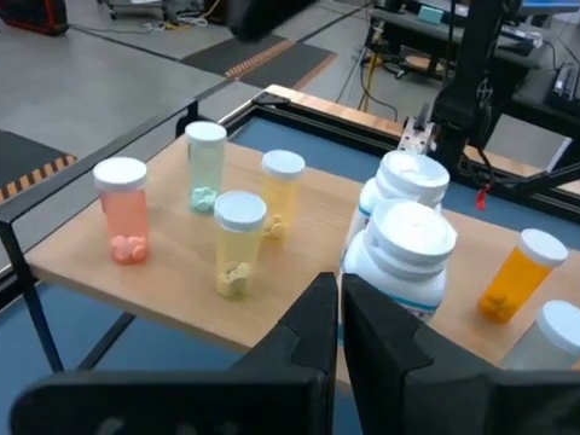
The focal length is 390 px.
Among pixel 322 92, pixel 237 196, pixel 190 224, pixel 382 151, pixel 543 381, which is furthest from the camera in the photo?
pixel 322 92

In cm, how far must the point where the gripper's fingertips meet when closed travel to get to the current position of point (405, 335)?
4.1

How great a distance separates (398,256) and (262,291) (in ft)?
0.31

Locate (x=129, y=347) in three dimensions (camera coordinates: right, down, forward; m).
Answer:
(-0.148, 0.120, 0.364)

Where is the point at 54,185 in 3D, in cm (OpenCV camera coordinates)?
(-14.1, -1.9, 23.8)

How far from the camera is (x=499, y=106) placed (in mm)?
988

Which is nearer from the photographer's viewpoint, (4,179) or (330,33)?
(4,179)

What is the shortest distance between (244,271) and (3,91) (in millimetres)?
2928

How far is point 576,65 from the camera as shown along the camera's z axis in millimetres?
1165

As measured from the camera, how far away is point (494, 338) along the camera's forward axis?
23.3 centimetres

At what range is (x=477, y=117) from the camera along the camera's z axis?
2.013 feet

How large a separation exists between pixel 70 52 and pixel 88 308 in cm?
332.0

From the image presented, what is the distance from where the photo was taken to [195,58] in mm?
3315

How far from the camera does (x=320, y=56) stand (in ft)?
12.63

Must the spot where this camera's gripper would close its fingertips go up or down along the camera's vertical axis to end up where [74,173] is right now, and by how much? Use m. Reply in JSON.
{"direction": "up", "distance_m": 0.048}

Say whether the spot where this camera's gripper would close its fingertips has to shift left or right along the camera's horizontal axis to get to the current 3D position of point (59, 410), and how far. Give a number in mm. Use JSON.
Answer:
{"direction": "left", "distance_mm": 35}

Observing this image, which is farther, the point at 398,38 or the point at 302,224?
the point at 398,38

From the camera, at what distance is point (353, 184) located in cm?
35.1

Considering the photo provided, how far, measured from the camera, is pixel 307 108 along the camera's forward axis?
2.625ft

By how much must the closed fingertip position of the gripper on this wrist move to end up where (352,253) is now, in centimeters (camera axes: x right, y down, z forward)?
(1.6, -0.3, 8.0)

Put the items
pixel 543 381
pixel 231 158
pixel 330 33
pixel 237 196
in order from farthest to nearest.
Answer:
pixel 330 33 → pixel 231 158 → pixel 237 196 → pixel 543 381

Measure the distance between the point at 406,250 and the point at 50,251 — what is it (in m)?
0.20

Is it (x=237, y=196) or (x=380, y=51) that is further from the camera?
(x=380, y=51)

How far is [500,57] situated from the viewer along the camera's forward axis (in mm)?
929

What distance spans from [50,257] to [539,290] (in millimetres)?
325

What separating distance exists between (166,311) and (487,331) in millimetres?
192

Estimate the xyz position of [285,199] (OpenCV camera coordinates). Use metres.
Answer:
(-0.003, -0.011, 0.259)
